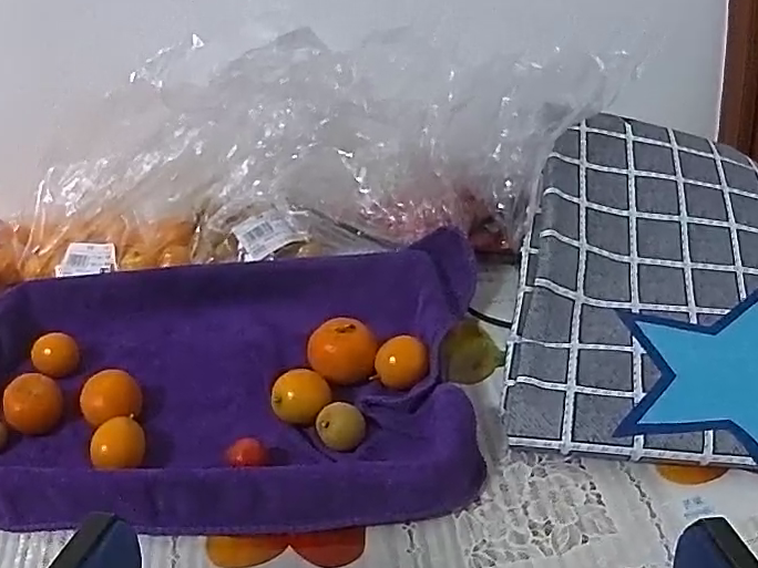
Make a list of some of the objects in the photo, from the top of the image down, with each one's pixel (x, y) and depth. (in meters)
1. orange fruit: [344, 350]; 0.408 m
2. orange fruit: [53, 354]; 0.429 m
3. orange fruit: [402, 361]; 0.406 m
4. orange fruit: [108, 394]; 0.387 m
5. orange fruit: [298, 395]; 0.382 m
6. orange fruit: [32, 403]; 0.384 m
7. orange fruit: [119, 442]; 0.355 m
8. orange fruit: [334, 548]; 0.330 m

